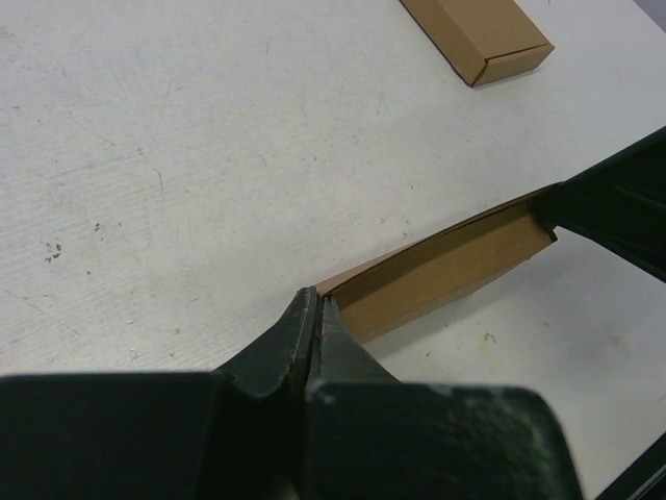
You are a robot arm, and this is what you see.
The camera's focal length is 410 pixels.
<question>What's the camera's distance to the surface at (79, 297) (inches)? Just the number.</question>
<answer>9</answer>
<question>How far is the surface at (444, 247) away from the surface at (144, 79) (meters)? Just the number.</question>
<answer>0.24</answer>
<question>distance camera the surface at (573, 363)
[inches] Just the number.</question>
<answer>10</answer>
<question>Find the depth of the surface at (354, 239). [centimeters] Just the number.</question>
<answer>27</answer>
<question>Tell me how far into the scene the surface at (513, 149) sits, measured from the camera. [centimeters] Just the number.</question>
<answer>33</answer>
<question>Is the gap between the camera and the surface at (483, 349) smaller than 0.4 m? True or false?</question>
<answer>true</answer>
